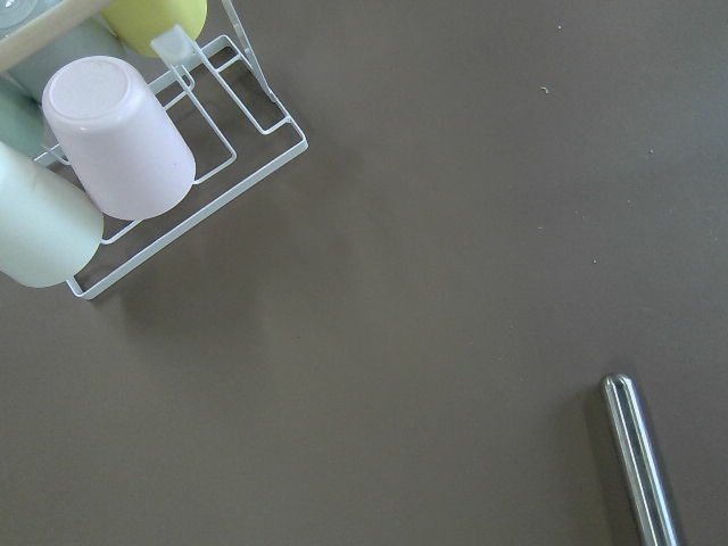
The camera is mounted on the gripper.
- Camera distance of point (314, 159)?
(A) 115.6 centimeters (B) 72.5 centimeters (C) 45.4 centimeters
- C
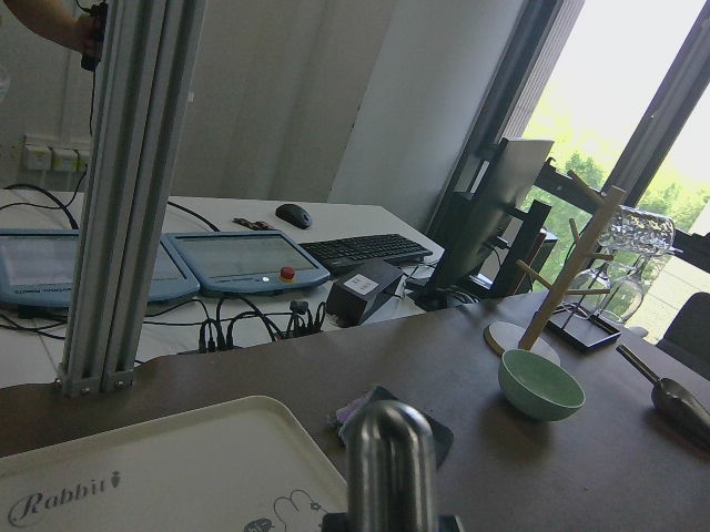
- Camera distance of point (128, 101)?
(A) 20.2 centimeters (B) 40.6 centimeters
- B
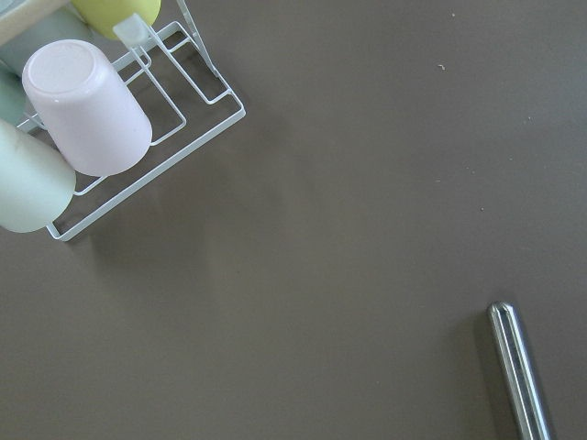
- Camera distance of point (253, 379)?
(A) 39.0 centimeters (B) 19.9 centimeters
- A
